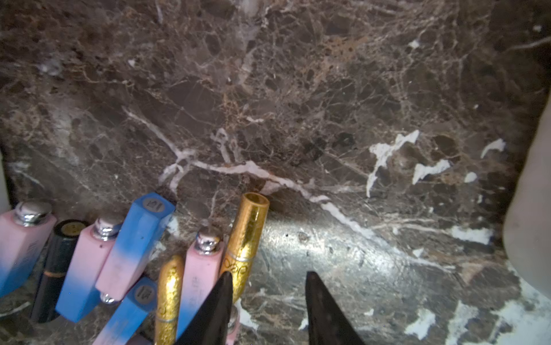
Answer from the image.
Horizontally, the marble at (199, 101) falls on this side of the gripper in the photo: left
With respect to the gold lipstick at (244, 241), the fingertips show up on the right side of the frame.
Looking at the image, the gold lipstick at (244, 241) is positioned relative to the marble at (199, 101) in this vertical direction: down.
